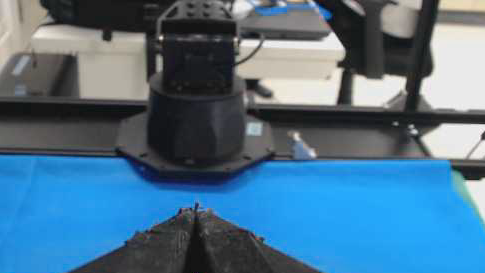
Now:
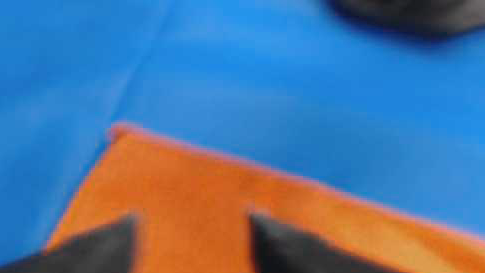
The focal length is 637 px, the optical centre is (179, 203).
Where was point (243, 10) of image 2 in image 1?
[79, 189]
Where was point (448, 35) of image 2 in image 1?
[231, 174]
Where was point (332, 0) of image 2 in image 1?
[144, 169]
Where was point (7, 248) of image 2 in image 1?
out of view
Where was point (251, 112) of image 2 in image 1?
[92, 253]
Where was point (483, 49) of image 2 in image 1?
[257, 178]
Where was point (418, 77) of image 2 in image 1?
[212, 205]
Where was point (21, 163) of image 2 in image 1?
out of view
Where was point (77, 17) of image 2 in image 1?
out of view
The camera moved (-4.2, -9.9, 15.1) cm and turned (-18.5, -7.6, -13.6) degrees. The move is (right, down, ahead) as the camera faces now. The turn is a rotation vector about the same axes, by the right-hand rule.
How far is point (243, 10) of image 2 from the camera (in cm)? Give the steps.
In image 1: (79, 189)
Lens distortion: small
With the camera's turn undone = (79, 189) rotated by (18.5, 7.6, 13.6) degrees = (192, -38)
Shift in x = 192 - 243 = -51 px
Pixels from centre = 192 - 179 = 13 px
Depth = (focal length × move right - pixels from centre × move ahead) / shift = (637 × (-4.2) - 13 × 15.1) / (-51) = (-2675.4 - 196.3) / (-51) = -2871.7 / (-51) = 56.3 cm
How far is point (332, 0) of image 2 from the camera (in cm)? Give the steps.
In image 1: (144, 169)
Lens distortion: small
With the camera's turn undone = (144, 169) rotated by (18.5, 7.6, 13.6) degrees = (265, -45)
Shift in x = 265 - 332 = -67 px
Pixels from centre = 265 - 179 = 86 px
Depth = (focal length × move right - pixels from centre × move ahead) / shift = (637 × (-4.2) - 86 × 15.1) / (-67) = (-2675.4 - 1298.6) / (-67) = -3974 / (-67) = 59.3 cm
